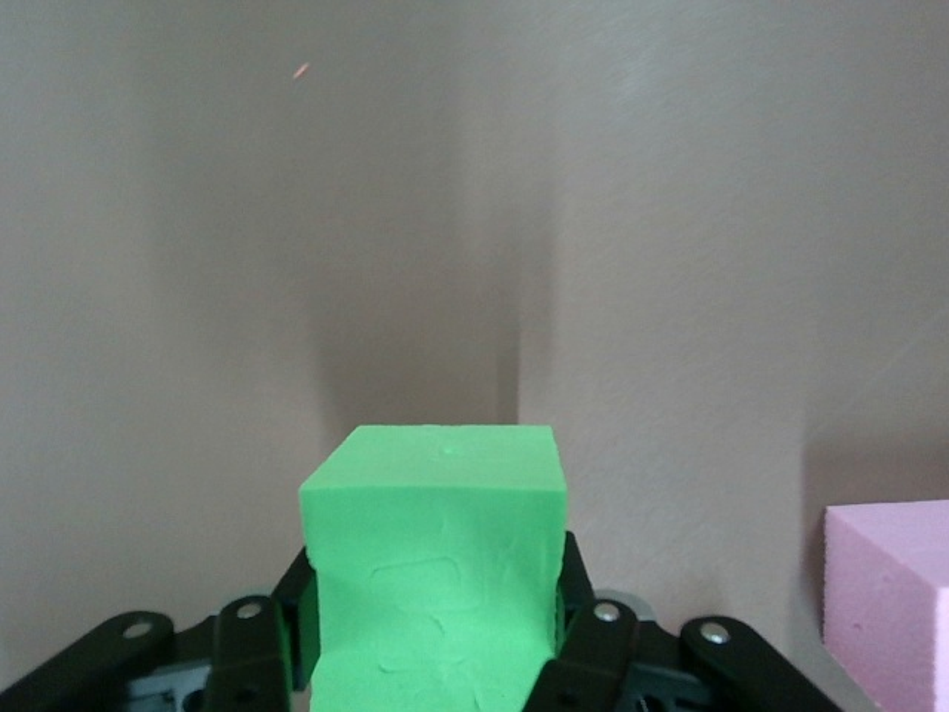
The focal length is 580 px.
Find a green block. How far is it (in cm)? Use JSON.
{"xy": [433, 522], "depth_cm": 12.6}
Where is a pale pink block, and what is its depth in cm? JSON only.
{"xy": [887, 549], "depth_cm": 18.6}
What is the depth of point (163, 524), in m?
0.232
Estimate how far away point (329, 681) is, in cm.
13.1
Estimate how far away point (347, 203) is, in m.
0.211
